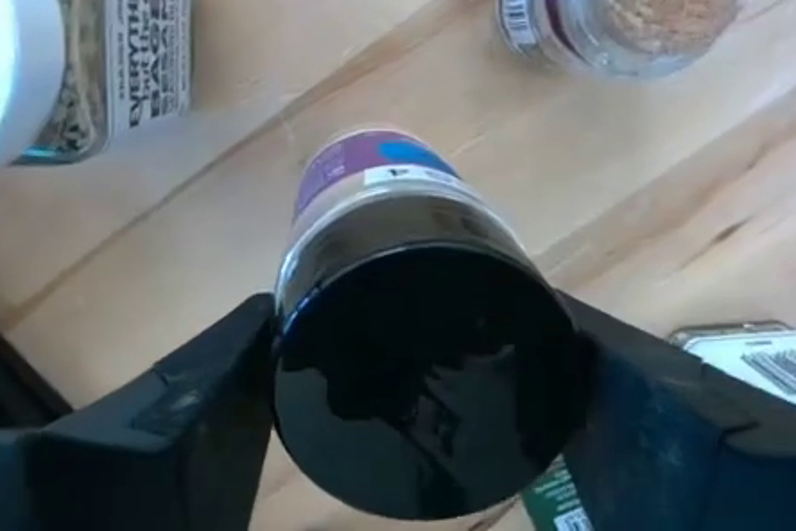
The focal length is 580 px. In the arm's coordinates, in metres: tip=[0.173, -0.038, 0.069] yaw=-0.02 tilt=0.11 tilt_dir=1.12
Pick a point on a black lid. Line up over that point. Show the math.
Black lid: at (427, 375)
Where the gripper would land: (400, 314)
Gap right in the picture ≈ 0.001 m
Gap up in the picture ≈ 0.002 m
Picture right, in the arm's axes = (cos(yaw), sin(yaw)) = (cos(-0.02), sin(-0.02)) = (1.000, -0.020)
Picture up, in the arm's axes = (-sin(yaw), cos(yaw)) = (0.020, 1.000)
Move = gap right * picture right + gap up * picture up = 0.001 * (1.000, -0.020) + 0.002 * (0.020, 1.000) = (0.001, 0.002) m
Target = tip + move = (0.173, -0.038) + (0.001, 0.002) = (0.174, -0.036) m
Length of the move = sqrt(0.001^2 + 0.002^2) = 0.002 m
Lined up before moving (within 0.02 m)? 0.002 < 0.02, so yes
